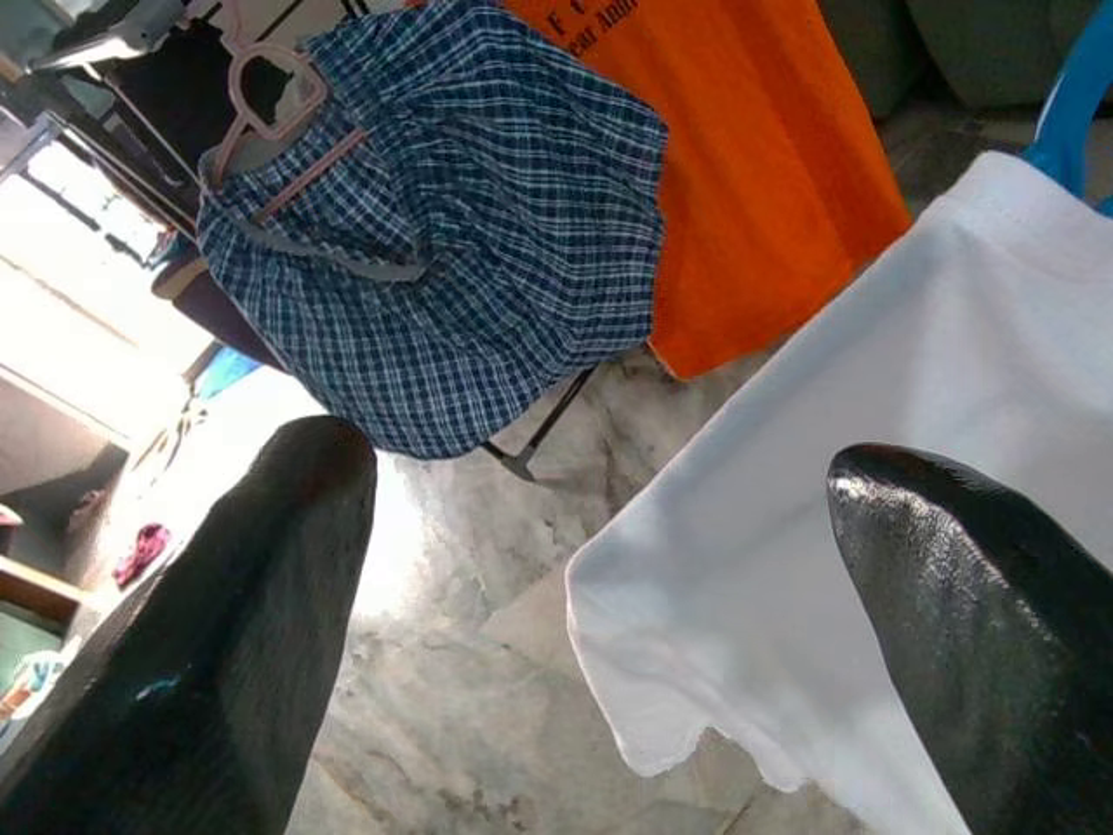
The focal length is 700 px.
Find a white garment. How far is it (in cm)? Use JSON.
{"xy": [717, 616], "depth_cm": 24.9}
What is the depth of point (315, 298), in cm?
71.6
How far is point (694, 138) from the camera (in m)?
0.824
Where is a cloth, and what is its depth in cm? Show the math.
Position in the image: (505, 173)
Edge pixels: (304, 133), (617, 350)
Size in the image = sqrt((617 - 304)^2 + (350 - 133)^2) = 381 px
Physical size: about 36.7 cm
Depth = focal length * physical size / size in the image = 700 * 36.7 / 381 = 67.4 cm
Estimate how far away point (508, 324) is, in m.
0.722
